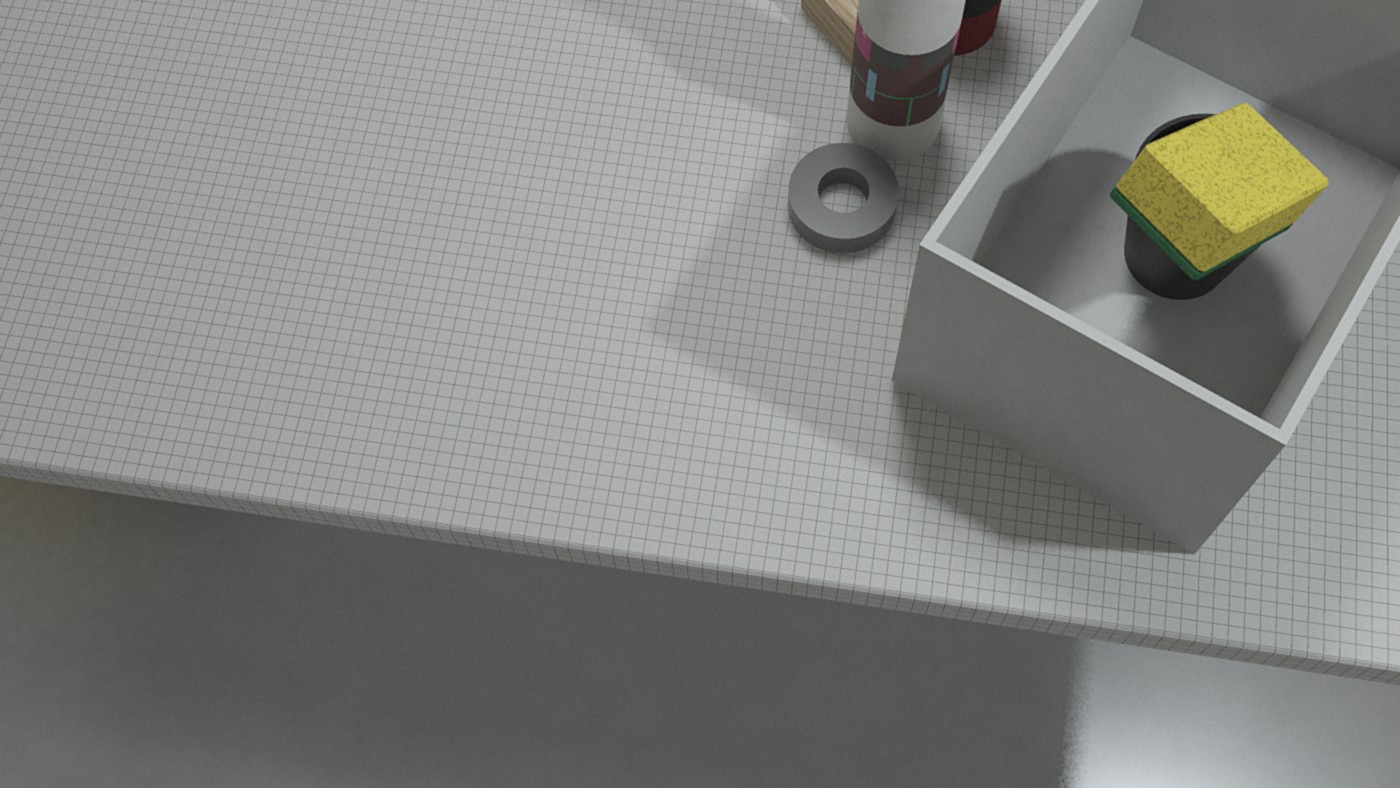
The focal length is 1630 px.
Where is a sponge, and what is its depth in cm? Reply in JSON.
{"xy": [1218, 189], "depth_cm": 83.9}
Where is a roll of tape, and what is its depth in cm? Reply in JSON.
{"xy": [852, 172], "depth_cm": 101.6}
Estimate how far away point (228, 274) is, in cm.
101.6
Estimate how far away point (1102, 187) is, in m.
1.02
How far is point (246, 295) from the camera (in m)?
1.01
